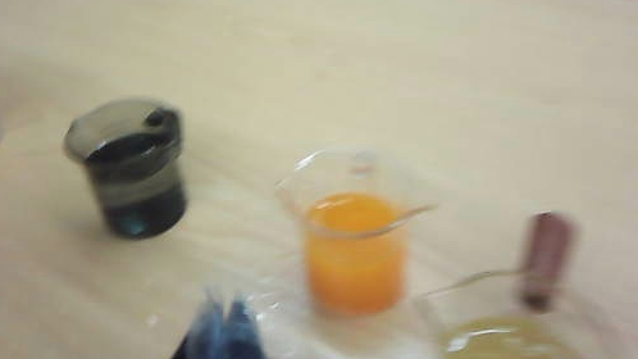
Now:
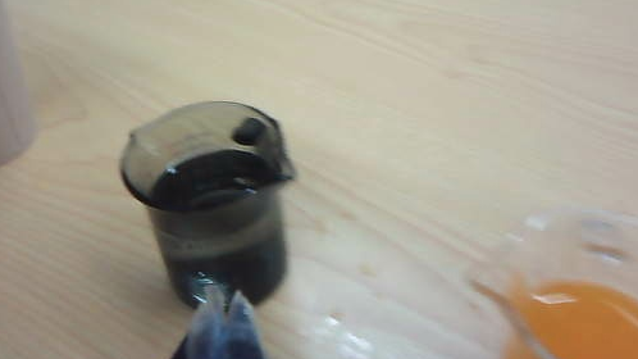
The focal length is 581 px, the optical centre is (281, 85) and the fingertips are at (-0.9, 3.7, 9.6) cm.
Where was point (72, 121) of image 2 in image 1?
[30, 123]
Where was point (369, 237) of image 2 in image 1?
[243, 185]
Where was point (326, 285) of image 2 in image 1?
[210, 216]
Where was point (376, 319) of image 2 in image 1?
[239, 232]
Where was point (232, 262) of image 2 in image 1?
[144, 201]
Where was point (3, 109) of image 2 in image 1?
out of view
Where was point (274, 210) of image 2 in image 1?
[173, 169]
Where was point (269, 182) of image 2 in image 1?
[163, 143]
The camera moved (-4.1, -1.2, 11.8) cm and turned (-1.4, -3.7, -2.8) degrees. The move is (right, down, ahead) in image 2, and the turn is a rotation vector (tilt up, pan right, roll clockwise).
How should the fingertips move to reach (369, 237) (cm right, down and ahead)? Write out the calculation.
Same point in image 1: (243, 185)
Lens distortion: small
Without the rotation = (243, 185) rotated by (1.4, 3.7, 2.8) degrees = (276, 169)
Parallax in x = 276 − 369 = -93 px
Pixels from centre = 276 − 281 = -5 px
Depth = (focal length × move right − pixels from centre × move ahead) ÷ parallax = (581 × (-4.1) − (-5) × 11.8) ÷ (-93) = (-2382.1 − (-59)) ÷ (-93) = -2323.1 ÷ (-93) = 25.0 cm
Right of the camera = (x − centre x) × depth ÷ focal length = (369 − 281) × 25.0 ÷ 581 = 3.8 cm
Down from the camera = (y − centre y) × depth ÷ focal length = (237 − 85) × 25.0 ÷ 581 = 6.5 cm
Offset = (right, down, depth) − fingertips = (3.8, 6.5, 25.0) − (-0.9, 3.7, 9.6) = (4.7, 2.8, 15.4) cm
Would the fingertips close on that exact spot? no
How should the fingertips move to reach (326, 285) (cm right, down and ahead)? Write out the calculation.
Same point in image 1: (210, 216)
Lens distortion: small
Without the rotation = (210, 216) rotated by (1.4, 3.7, 2.8) degrees = (242, 198)
Parallax in y = 198 − 285 = -87 px
Pixels from centre = 198 − 85 = 113 px
Depth = (focal length × move down − pixels from centre × move ahead) ÷ parallax = (581 × (-1.2) − 113 × 11.8) ÷ (-87) = (-697.2 − 1333.4) ÷ (-87) = -2030.6 ÷ (-87) = 23.3 cm
Right of the camera = (x − centre x) × depth ÷ focal length = (326 − 281) × 23.3 ÷ 581 = 1.8 cm
Down from the camera = (y − centre y) × depth ÷ focal length = (285 − 85) × 23.3 ÷ 581 = 8.0 cm
Offset = (right, down, depth) − fingertips = (1.8, 8.0, 23.3) − (-0.9, 3.7, 9.6) = (2.7, 4.3, 13.7) cm
Would the fingertips close on that exact spot? no
